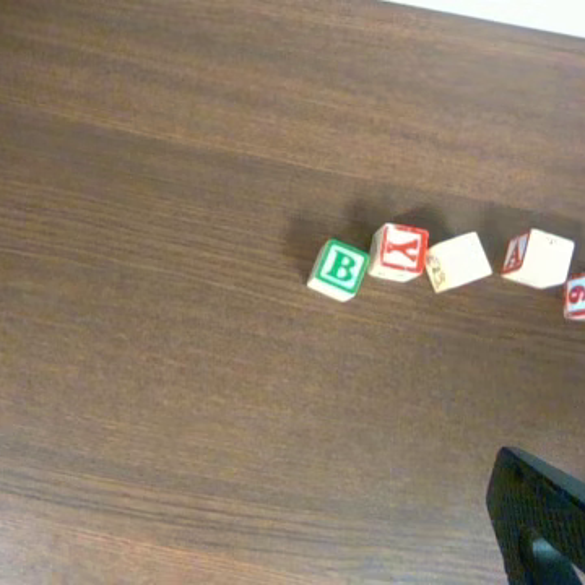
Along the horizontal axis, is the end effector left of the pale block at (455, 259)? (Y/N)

Y.

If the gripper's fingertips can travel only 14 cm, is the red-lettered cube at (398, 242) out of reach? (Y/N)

Y.

